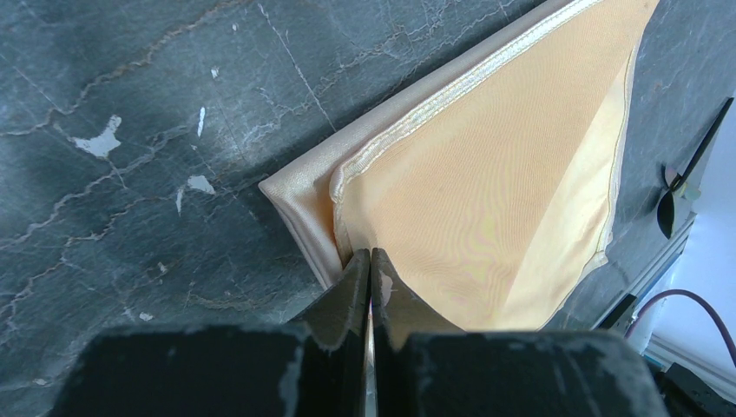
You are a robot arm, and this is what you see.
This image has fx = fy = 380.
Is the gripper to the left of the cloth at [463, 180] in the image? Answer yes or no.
yes
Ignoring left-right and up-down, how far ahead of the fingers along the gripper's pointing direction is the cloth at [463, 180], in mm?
Around 41 mm forward.
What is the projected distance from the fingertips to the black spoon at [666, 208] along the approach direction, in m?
Around 0.171 m to go.
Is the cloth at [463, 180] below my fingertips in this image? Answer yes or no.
No.
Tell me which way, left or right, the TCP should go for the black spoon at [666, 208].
Right, judging by the image.
